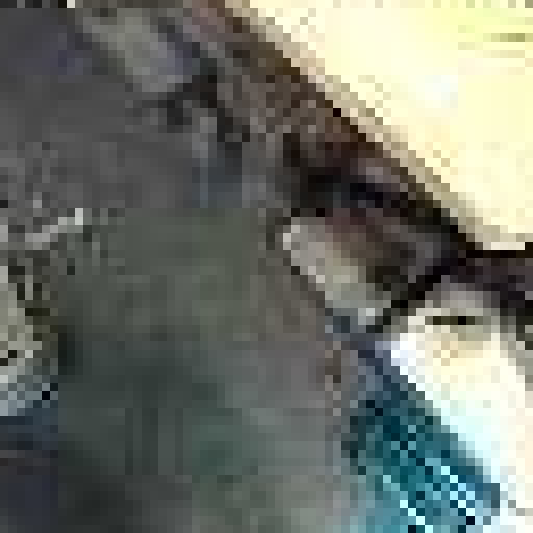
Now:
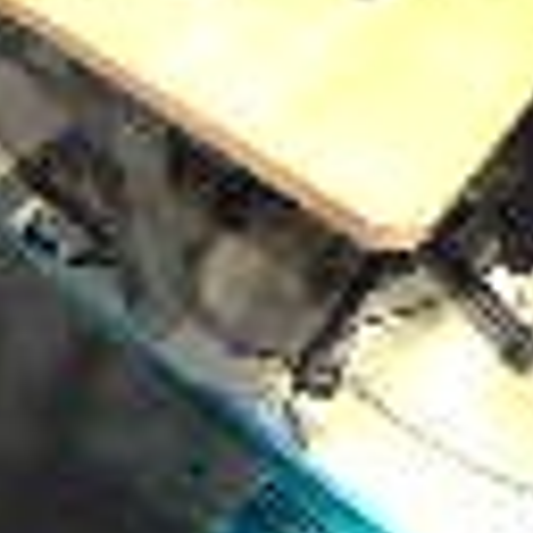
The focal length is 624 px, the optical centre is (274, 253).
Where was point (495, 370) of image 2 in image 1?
[520, 397]
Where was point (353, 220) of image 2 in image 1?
[467, 215]
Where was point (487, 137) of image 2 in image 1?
out of view
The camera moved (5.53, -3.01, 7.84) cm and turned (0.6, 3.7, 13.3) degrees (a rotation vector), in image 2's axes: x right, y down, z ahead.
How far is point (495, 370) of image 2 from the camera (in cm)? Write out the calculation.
Match in image 1: (520, 397)
Lens distortion: too large to triangulate
Depth ~ 115.1 cm
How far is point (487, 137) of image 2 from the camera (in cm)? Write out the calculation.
Match in image 1: out of view, so can't triangulate
Depth ~ 39.5 cm
